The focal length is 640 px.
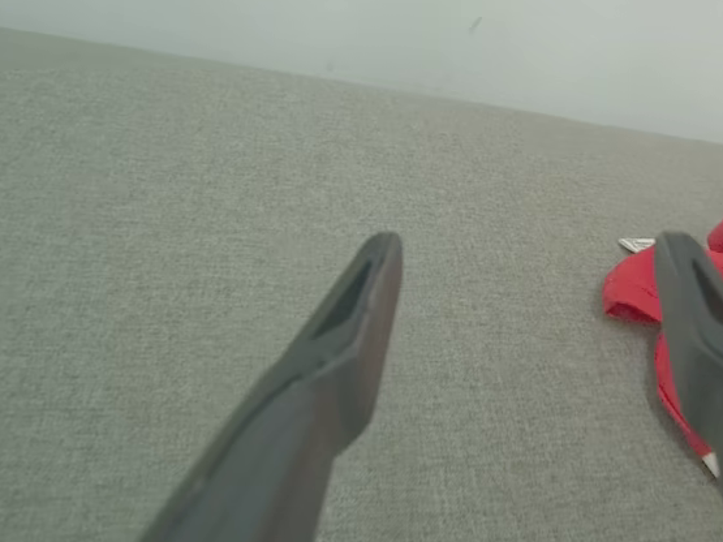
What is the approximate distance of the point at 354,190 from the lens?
30.8cm

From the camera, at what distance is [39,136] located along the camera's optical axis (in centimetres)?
30.6

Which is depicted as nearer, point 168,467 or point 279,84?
point 168,467

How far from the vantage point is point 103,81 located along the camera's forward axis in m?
0.35

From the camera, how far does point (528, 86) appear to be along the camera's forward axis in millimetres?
602

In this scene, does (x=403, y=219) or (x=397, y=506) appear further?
(x=403, y=219)

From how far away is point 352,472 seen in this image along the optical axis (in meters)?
0.21

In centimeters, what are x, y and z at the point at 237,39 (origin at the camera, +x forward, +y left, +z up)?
(56.3, 10.3, 19.5)

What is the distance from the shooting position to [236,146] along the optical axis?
32.2 centimetres

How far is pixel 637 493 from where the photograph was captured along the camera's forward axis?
0.21m

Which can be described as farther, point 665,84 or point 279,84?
point 665,84

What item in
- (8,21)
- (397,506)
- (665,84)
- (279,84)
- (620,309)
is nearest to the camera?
(397,506)

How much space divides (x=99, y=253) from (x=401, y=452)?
0.426 feet

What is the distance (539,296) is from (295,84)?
21.4cm

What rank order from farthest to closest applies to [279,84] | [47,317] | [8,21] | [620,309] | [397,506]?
1. [8,21]
2. [279,84]
3. [620,309]
4. [47,317]
5. [397,506]

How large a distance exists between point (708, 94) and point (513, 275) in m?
0.49

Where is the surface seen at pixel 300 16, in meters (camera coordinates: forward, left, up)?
(0.550, 0.052, 0.215)

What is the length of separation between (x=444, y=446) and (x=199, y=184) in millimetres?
155

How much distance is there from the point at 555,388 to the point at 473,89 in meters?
0.43

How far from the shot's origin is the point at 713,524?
0.679ft

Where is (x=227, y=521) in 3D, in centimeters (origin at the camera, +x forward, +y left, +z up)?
(7.1, 1.2, -2.4)

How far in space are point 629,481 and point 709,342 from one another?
16.2 cm

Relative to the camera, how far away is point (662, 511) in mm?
208
